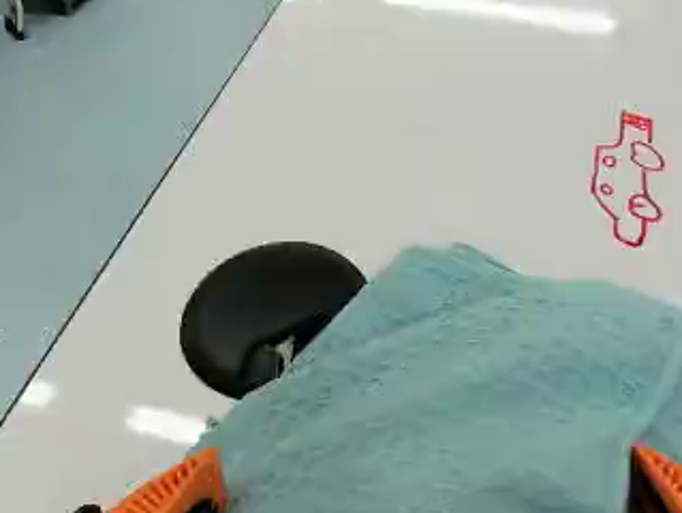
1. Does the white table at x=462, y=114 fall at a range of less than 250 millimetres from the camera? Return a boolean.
false
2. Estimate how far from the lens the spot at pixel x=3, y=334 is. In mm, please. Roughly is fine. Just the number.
1260
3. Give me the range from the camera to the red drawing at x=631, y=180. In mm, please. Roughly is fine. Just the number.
273
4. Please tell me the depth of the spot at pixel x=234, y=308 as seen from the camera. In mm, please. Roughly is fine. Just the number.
214
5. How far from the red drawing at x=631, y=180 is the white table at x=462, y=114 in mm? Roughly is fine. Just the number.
107
